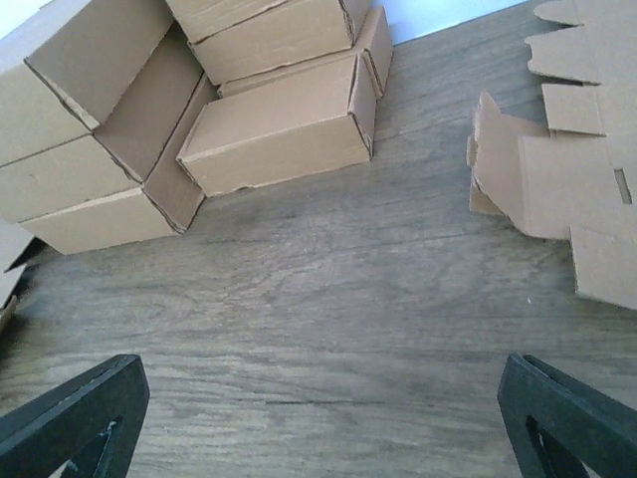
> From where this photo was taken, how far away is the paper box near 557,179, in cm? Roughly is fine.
The paper box near 557,179 sits about 24 cm away.
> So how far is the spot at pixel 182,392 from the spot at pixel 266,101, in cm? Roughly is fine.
27 cm
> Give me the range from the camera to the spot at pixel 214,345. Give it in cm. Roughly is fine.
I'd say 29 cm.
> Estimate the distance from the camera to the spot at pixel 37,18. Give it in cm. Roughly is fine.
That's 40 cm.
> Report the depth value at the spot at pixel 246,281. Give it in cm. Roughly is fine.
Around 31 cm.
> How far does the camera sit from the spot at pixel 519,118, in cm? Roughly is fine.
28 cm from the camera.
